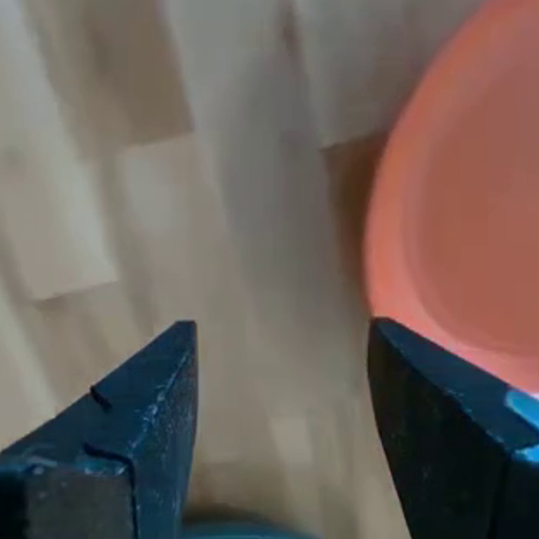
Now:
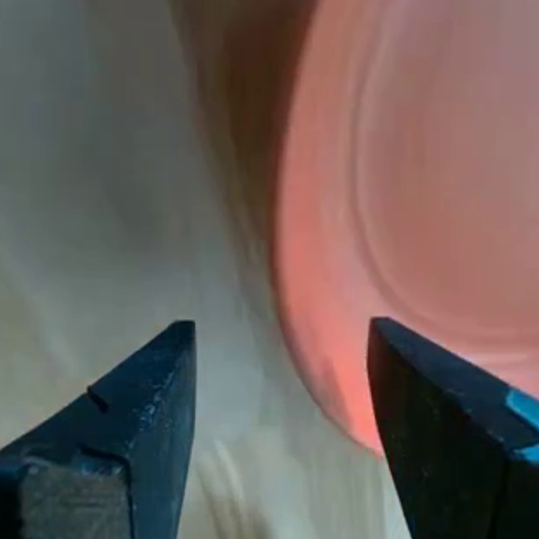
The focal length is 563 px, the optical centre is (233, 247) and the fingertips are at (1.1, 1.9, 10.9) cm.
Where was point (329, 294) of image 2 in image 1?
[395, 298]
